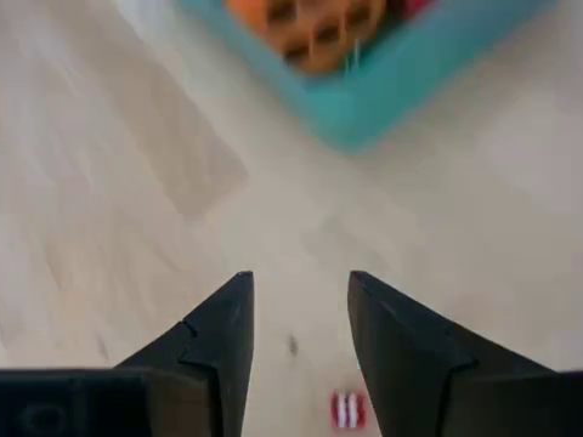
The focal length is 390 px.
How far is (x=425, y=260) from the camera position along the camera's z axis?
6.80 inches

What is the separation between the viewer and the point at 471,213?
177mm

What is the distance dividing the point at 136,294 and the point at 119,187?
80 millimetres

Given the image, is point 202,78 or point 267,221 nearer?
point 267,221

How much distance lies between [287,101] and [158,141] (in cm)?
9.1

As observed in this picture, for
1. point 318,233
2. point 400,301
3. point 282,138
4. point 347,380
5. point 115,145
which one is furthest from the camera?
point 115,145

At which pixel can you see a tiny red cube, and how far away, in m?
(347,410), 0.155 m

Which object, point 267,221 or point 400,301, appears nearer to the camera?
point 400,301

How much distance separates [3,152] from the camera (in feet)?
1.003

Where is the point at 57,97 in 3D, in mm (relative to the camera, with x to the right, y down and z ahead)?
(-196, -101, 314)

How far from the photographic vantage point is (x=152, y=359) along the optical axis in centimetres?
5.9

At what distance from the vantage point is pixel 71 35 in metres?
0.341

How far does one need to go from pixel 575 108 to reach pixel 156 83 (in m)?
0.255

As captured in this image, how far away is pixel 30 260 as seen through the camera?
0.798 ft

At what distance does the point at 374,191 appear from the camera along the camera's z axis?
0.641 ft

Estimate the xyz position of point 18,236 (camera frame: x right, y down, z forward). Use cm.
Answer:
(-18.9, 1.2, 25.8)

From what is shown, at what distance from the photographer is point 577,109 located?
0.185 m

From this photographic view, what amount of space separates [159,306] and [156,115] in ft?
0.466
